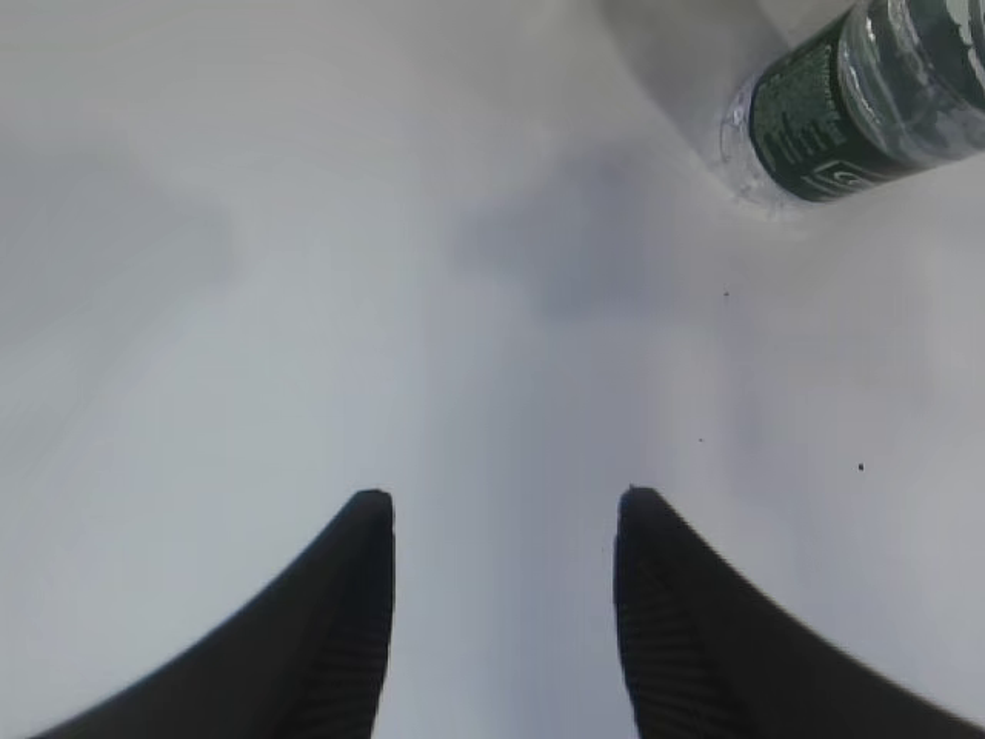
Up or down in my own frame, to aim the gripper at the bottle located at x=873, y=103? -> You'd move up.
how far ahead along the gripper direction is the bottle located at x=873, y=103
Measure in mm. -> The bottle located at x=873, y=103 is 139 mm ahead.
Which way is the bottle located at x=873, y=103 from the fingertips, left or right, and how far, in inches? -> Roughly 4.4 in right.
